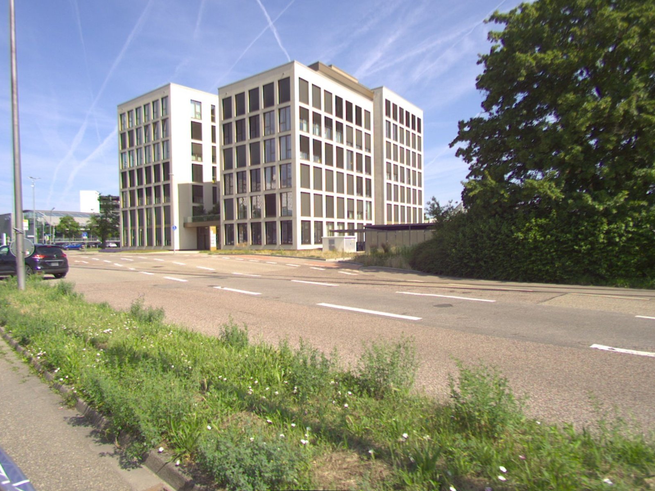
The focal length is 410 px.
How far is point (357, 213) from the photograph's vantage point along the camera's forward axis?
6320cm

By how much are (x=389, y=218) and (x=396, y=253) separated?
146ft

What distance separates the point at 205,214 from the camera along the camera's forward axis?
69922 millimetres

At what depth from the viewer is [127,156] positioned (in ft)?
240

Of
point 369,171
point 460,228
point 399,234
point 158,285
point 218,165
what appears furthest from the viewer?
point 218,165

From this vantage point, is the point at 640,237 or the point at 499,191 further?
the point at 499,191

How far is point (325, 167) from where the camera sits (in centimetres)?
5565

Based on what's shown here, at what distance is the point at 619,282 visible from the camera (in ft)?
47.3

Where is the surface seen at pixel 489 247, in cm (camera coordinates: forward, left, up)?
(1755, -684, -8)

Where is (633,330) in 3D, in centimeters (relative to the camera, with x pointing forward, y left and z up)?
(695, -504, -136)

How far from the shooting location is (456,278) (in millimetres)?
17392

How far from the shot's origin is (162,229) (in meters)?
67.2

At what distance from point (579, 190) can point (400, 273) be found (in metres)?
8.20

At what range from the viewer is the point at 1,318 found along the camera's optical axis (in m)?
7.38

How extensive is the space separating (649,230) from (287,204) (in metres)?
41.1

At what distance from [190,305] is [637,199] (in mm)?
14908

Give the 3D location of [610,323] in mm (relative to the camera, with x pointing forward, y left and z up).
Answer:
(7465, -5009, -1344)

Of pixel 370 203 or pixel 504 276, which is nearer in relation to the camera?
pixel 504 276

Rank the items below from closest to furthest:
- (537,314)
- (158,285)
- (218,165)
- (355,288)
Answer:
(537,314) → (355,288) → (158,285) → (218,165)

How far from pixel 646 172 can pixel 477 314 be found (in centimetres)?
1067

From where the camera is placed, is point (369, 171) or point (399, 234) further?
point (369, 171)

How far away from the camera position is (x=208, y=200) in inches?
2765

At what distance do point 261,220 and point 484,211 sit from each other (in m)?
39.1
